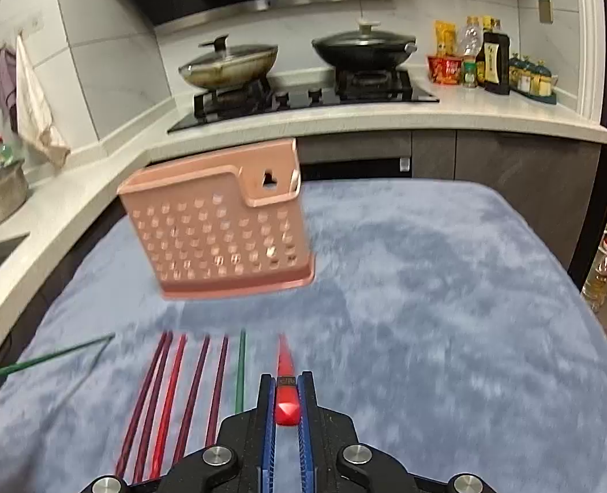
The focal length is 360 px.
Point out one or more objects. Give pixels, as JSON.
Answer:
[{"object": "red chopstick", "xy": [284, 372]}, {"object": "green chopstick", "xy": [33, 362]}]

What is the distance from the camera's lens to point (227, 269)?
1.233ft

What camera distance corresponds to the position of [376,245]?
0.422 meters

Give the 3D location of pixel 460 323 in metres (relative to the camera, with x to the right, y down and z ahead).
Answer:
(0.145, 0.067, 0.302)

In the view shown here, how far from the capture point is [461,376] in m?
0.257

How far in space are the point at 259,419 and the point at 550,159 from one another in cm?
106.8

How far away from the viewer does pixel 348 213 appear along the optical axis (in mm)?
498

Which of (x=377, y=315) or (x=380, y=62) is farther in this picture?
(x=380, y=62)

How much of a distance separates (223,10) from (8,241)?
1.047 metres

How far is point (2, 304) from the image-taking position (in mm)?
377

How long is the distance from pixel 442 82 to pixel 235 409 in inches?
48.64

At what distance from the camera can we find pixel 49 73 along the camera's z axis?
71.7 centimetres

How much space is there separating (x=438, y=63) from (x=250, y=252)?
1.099 m

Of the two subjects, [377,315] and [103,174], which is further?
[103,174]

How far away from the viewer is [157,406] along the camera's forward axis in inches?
10.80

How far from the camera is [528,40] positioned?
103.1 cm

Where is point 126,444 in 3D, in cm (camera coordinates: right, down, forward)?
(-15.0, 16.3, 24.0)

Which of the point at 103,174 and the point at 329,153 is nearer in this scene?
the point at 103,174
